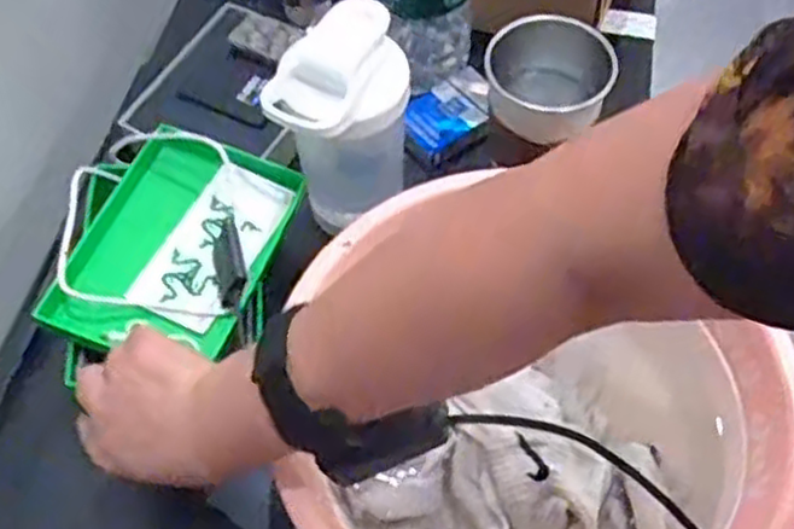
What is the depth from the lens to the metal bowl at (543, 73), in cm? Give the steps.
Edge pixels: (483, 75), (618, 75)
True size parallel to the image plane ≈ 9.0 cm
Apparent size = 618 − 483 = 135 px
Focal length ≈ 860 px
Distance from the camera = focal length × true size ÷ apparent size = 860 × 9.0 ÷ 135 = 57.3 cm
